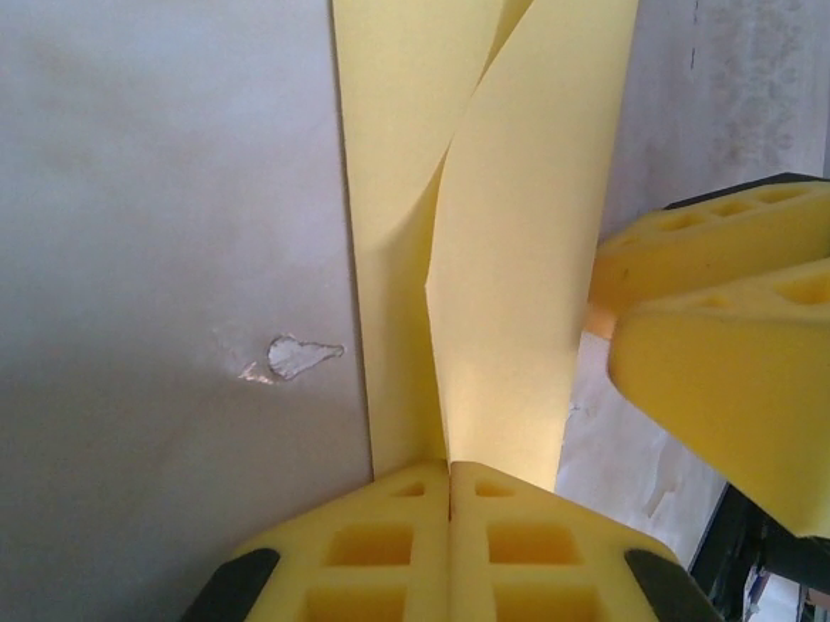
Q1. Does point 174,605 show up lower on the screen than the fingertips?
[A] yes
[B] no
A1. [A]

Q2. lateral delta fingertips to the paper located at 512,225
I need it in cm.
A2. 1.1 centimetres to the right

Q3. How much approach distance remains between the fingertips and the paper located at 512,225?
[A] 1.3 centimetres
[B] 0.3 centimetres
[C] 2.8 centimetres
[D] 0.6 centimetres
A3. [C]

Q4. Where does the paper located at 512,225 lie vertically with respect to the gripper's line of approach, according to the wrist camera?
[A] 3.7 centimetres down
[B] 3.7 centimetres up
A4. [B]

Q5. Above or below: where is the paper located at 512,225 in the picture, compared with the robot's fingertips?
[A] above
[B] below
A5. [A]

